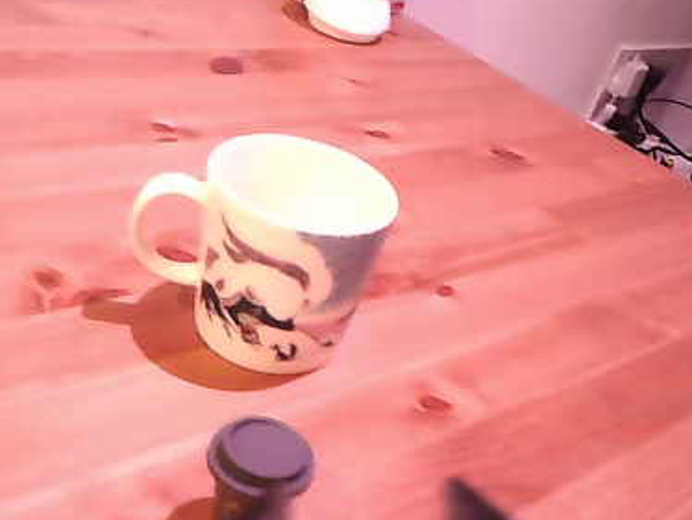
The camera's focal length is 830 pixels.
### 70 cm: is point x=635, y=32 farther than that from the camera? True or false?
true

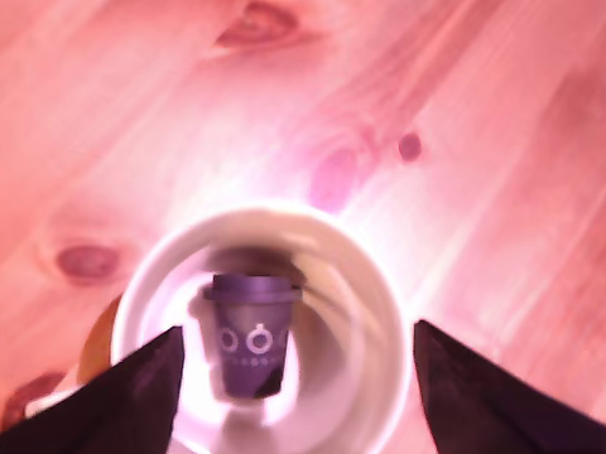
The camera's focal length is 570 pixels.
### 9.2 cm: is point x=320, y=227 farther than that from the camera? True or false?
true

